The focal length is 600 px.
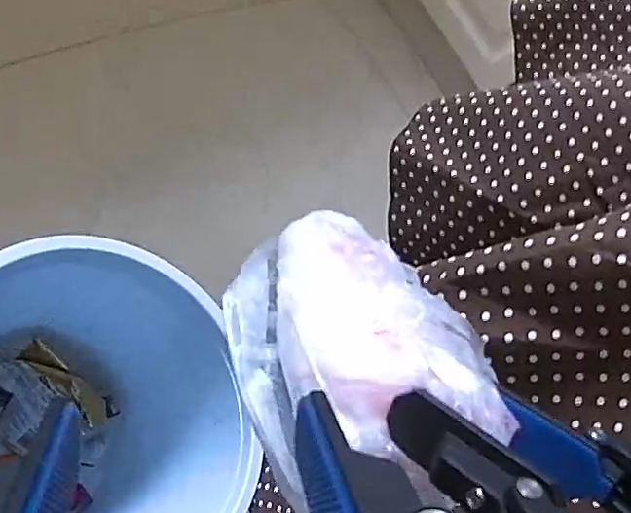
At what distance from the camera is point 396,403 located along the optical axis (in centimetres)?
16.1

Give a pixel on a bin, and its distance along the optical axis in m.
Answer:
(160, 421), 0.506 m

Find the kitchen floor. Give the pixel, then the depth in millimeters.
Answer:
(82, 78), 718 millimeters

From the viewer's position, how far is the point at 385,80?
1.12 metres

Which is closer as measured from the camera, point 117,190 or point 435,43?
point 117,190

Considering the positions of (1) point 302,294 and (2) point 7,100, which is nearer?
(1) point 302,294

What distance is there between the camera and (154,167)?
2.434ft

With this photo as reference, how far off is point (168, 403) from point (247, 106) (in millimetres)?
523

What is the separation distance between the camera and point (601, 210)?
1.058ft

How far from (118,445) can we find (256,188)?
41.8cm

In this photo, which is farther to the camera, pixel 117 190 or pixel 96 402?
pixel 117 190

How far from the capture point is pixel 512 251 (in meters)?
0.28

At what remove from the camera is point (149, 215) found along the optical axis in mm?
717

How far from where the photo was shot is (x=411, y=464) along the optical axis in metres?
0.16

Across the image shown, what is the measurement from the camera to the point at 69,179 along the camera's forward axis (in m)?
0.66

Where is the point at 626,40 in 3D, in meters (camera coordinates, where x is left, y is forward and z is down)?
(-0.262, 0.419, -0.170)

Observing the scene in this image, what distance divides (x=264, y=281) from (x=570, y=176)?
0.752ft

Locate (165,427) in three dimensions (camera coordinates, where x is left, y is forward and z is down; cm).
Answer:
(12.9, 50.3, 15.2)

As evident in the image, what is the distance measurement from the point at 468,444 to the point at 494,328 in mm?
146
